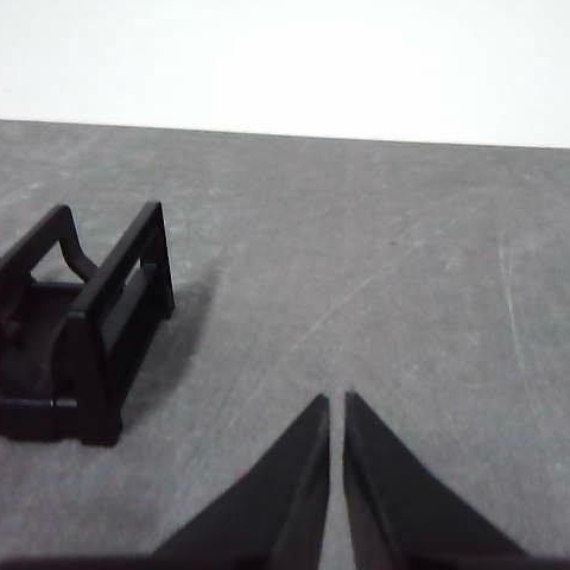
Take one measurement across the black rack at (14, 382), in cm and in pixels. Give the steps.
Actual span ~ 13.1 cm
Opposite edges: (58, 438), (60, 205)
Apparent span = sqrt((60 - 58)**2 + (438 - 205)**2) = 233 px
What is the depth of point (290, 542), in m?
0.075
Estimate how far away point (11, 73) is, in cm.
64.9
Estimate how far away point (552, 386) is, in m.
0.317
